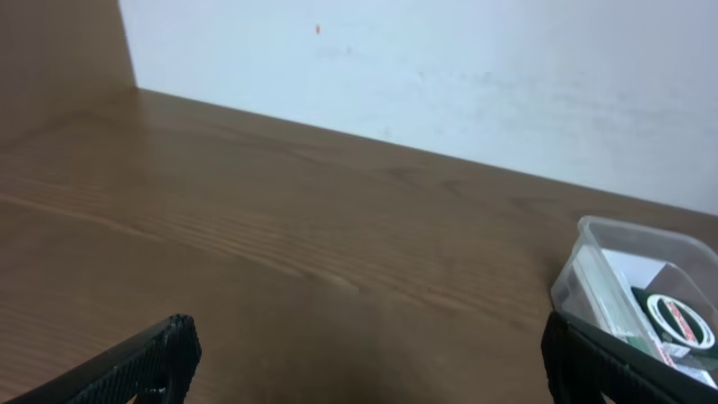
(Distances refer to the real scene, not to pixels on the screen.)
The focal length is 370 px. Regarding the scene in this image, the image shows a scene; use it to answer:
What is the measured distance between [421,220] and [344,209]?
10.5 centimetres

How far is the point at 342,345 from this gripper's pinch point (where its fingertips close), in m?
0.26

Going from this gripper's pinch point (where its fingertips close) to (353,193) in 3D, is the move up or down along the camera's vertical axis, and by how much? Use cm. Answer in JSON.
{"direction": "up", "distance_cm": 4.7}

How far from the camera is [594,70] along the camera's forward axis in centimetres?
53.9

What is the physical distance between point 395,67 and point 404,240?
29.9cm

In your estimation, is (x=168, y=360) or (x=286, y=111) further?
(x=286, y=111)

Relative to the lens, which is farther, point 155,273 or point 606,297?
point 155,273

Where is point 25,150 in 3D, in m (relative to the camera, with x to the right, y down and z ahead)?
(-0.461, -0.071, 0.493)

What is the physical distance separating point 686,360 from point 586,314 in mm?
86

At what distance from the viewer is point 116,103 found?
641 mm

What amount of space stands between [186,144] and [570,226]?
1.963ft

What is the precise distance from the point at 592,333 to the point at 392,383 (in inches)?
10.40

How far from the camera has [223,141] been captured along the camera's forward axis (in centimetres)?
58.9

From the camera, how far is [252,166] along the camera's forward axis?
54.1 centimetres

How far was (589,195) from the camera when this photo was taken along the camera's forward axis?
0.62m

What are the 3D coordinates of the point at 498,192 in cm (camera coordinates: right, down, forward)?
(22.0, -1.7, 58.6)

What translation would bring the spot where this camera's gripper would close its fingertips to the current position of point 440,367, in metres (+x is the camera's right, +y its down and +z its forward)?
(0.071, 0.115, 0.232)

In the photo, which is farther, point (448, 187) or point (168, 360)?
point (448, 187)

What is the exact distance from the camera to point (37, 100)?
533mm

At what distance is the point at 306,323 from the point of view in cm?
34.4

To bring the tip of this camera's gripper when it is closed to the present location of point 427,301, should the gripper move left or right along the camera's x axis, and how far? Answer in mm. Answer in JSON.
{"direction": "right", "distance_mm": 71}

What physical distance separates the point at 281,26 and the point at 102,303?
0.47 m

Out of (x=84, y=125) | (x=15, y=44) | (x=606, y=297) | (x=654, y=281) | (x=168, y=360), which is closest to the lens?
(x=168, y=360)

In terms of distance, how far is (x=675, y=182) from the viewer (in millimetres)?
612

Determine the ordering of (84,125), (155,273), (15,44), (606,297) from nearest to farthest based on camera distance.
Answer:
(606,297)
(155,273)
(15,44)
(84,125)

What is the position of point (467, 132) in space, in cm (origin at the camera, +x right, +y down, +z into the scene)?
(18.2, -12.2, 63.3)

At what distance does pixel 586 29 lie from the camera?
513 mm
